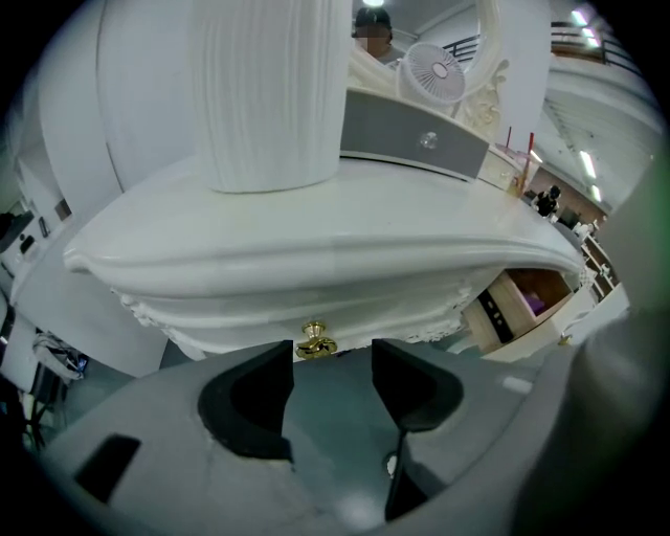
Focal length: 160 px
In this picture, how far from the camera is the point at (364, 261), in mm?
About 62 mm from the camera.

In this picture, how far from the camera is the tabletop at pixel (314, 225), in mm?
About 64 mm from the camera.

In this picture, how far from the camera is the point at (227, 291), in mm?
About 69 mm from the camera.

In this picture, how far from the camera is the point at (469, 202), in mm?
About 115 mm from the camera.

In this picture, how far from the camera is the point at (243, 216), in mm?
About 64 mm from the camera.

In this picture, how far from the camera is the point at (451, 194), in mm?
About 130 mm from the camera.

